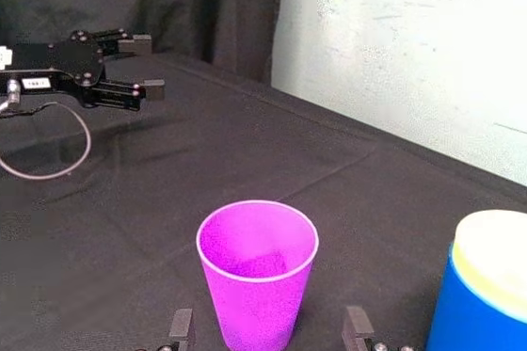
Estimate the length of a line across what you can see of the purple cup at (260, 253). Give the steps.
Real size: about 9.1 cm
Opposite edges: (245, 200), (287, 344)
Apparent size = sqrt((287 - 245)^2 + (344 - 200)^2) = 150 px
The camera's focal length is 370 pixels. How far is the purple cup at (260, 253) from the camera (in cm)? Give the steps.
Depth = focal length * real size / apparent size = 370 * 9.1 / 150 = 22.4 cm
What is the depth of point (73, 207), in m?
0.355
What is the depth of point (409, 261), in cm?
29.2
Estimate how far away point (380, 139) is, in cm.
45.9
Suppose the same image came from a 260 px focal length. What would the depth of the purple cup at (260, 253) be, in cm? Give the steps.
Depth = focal length * real size / apparent size = 260 * 9.1 / 150 = 15.8 cm
